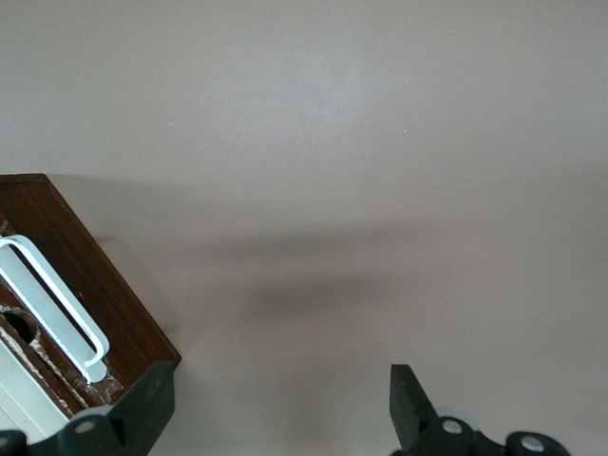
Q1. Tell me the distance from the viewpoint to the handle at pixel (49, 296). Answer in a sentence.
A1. It's roughly 16.3 inches from the lens.

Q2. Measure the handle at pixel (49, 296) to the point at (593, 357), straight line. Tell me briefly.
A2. Around 32.1 inches.

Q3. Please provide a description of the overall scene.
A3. The photo shows a plain, pale surface with soft shadows and a faint sheen, which fills most of the view. At the left edge is part of a dark brown object with a light-coloured looped bar attached to it. Two dark gripper fingers extend into view along the bottom edge.

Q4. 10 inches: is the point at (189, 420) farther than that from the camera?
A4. Yes.

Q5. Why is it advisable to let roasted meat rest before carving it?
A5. Resting allows the juices to redistribute, so that less liquid is lost when the meat is carved.

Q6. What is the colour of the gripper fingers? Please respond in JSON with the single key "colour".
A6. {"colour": "black"}

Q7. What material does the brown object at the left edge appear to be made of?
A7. Wood or wood-effect board

